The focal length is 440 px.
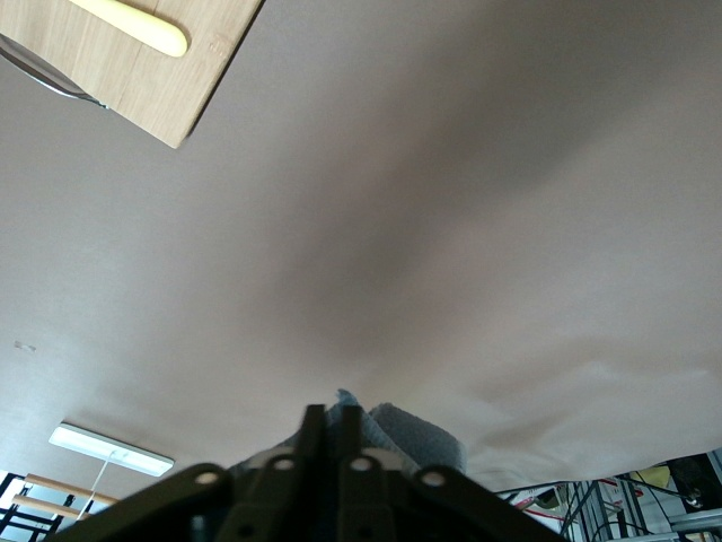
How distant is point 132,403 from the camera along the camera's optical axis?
0.76 metres

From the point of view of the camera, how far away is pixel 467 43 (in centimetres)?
31.4

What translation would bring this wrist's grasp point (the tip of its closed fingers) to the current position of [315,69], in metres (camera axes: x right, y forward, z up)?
(-0.027, 0.173, 0.217)

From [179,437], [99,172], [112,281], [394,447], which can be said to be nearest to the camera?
[394,447]

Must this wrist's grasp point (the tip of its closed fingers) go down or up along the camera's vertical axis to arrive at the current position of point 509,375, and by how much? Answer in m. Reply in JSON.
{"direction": "down", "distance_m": 0.080}

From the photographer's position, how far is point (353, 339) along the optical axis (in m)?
0.57

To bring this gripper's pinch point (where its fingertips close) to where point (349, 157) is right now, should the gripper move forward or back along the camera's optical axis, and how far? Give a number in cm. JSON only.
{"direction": "forward", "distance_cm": 22.3}

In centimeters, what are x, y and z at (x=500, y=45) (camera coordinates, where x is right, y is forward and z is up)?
(9.9, 31.3, 16.4)

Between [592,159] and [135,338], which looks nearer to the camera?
[592,159]

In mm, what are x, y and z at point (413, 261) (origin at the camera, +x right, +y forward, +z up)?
(53, 466, 12)

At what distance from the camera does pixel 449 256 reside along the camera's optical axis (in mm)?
456

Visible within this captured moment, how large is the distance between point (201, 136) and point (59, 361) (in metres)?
0.52

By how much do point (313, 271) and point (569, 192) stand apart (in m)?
0.27

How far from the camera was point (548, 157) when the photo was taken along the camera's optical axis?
1.213ft

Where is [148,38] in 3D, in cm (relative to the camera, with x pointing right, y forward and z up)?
(-15.5, 31.1, 16.8)

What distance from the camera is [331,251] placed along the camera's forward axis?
1.529 feet

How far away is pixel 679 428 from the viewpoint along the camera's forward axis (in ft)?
2.13

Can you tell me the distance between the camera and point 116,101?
35.4cm

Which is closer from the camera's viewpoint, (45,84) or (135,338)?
(45,84)

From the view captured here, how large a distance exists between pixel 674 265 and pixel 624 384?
220mm

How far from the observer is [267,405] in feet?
2.35

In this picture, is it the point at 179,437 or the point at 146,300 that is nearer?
the point at 146,300

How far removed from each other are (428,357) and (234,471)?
475 millimetres

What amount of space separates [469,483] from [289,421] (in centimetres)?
68.6

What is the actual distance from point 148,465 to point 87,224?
66.7 cm

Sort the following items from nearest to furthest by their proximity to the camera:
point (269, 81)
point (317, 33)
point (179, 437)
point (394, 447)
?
point (394, 447)
point (317, 33)
point (269, 81)
point (179, 437)

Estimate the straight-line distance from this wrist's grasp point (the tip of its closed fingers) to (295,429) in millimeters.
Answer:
648
